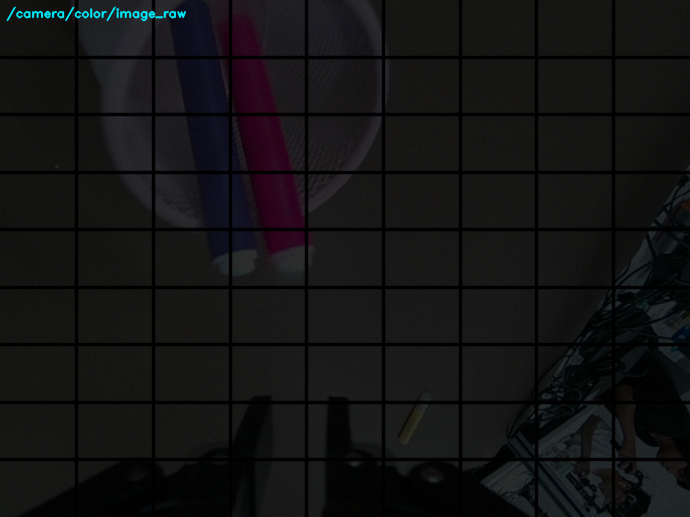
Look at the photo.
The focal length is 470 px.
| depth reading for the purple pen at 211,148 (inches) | 5.8 |
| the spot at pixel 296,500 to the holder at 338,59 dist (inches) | 27.5 |
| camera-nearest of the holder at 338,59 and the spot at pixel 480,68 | holder at 338,59 |
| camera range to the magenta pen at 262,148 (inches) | 5.8 |
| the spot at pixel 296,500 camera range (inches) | 27.7 |
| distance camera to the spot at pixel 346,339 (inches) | 18.1 |
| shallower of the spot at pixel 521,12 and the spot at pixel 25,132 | spot at pixel 25,132 |
